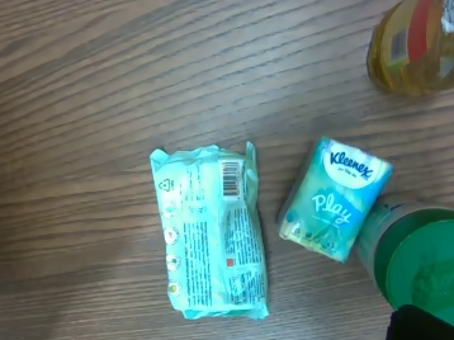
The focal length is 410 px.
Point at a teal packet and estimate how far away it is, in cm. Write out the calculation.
Location: (344, 175)
Opposite edges: (308, 249), (356, 149)
Size in pixels = √((356 − 308)² + (249 − 149)²) = 111 px
Actual size ≈ 7.4 cm
Distance = focal length × actual size ÷ size in pixels = 410 × 7.4 ÷ 111 = 27.3 cm
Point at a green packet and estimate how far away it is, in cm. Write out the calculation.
Location: (206, 176)
Opposite edges: (202, 148), (216, 315)
Size in pixels = √((216 − 202)² + (315 − 148)²) = 168 px
Actual size ≈ 12.1 cm
Distance = focal length × actual size ÷ size in pixels = 410 × 12.1 ÷ 168 = 29.5 cm
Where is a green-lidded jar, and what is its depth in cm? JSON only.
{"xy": [440, 263], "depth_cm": 21.3}
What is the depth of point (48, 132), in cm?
33.0
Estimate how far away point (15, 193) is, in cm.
34.2
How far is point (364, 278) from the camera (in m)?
0.30
